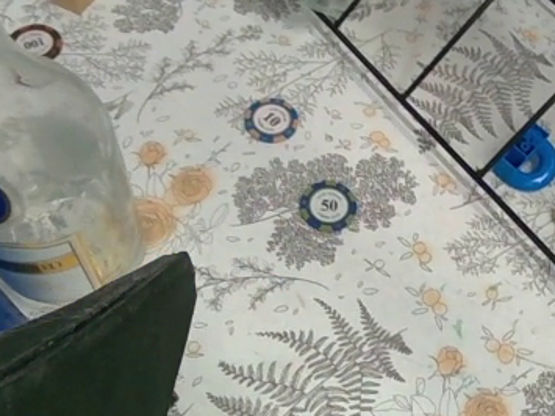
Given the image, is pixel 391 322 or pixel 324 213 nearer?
pixel 391 322

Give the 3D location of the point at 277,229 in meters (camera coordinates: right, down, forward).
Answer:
(0.002, 0.014, 0.470)

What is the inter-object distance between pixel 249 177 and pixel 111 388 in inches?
15.05

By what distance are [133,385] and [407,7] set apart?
51.5 centimetres

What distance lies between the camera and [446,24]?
1.850 feet

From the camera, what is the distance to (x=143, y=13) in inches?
22.12

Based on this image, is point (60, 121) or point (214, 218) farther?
point (214, 218)

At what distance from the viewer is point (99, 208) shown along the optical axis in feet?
1.191

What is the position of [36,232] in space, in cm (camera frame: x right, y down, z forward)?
(-11.3, 1.1, 34.4)

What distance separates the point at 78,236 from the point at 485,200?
27.9 centimetres

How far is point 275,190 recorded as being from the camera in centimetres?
48.4

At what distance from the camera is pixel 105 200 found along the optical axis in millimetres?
366

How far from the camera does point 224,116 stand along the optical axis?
51.4 cm

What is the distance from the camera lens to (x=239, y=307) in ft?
1.455

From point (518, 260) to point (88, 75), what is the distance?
34.6 centimetres

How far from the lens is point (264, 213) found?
0.476 meters

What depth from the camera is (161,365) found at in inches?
5.24

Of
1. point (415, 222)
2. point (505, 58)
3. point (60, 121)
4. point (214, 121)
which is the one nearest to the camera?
point (60, 121)

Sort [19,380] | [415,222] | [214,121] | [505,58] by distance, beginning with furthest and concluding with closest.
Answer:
[505,58] → [214,121] → [415,222] → [19,380]

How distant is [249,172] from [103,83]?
0.133 metres

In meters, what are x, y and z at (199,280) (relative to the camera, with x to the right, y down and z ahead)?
(-0.048, 0.047, 0.452)

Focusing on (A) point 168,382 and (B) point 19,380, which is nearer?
(B) point 19,380

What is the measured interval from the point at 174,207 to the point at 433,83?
227 mm
